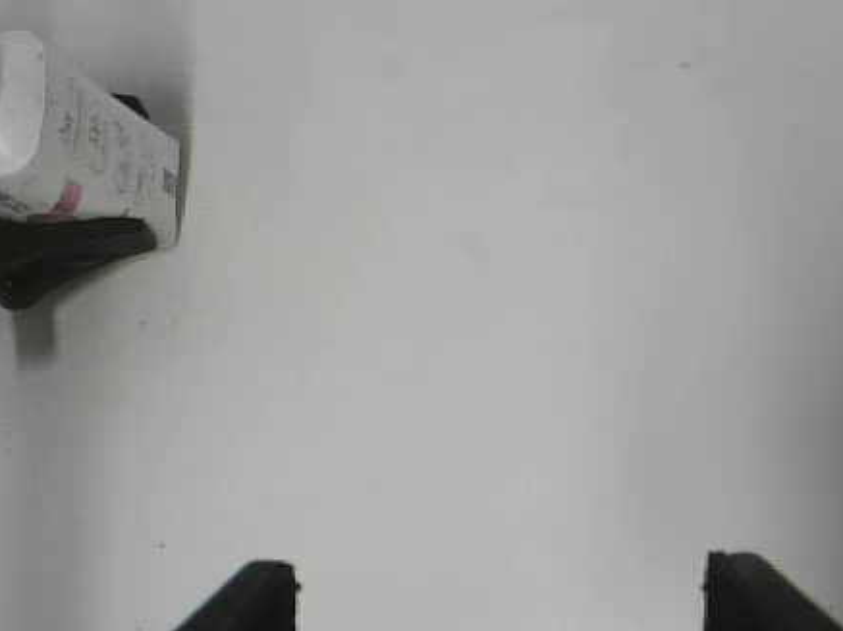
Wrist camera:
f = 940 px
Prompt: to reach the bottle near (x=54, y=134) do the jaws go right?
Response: No

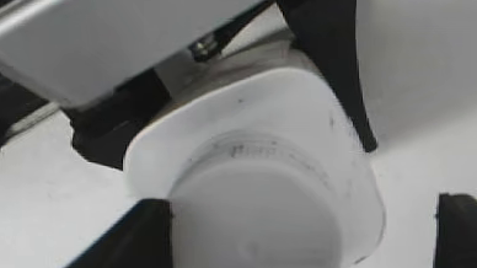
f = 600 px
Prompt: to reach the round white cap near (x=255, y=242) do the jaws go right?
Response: No

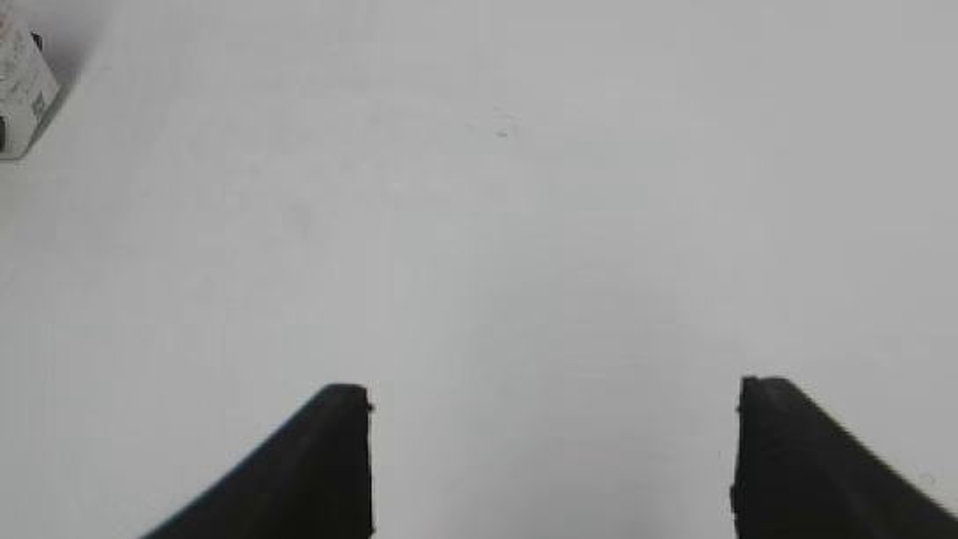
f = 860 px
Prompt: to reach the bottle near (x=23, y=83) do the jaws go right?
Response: No

